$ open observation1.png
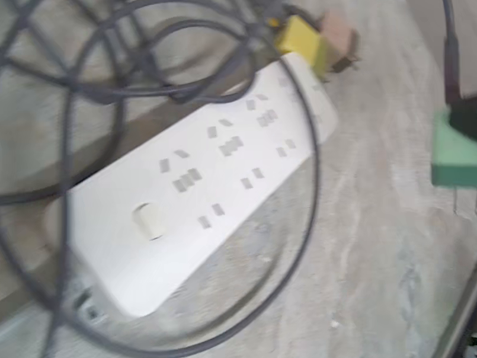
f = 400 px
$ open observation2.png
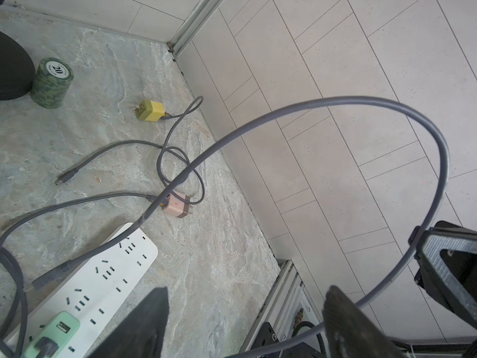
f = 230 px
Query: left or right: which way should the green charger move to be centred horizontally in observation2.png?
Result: right
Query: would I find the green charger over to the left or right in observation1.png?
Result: right
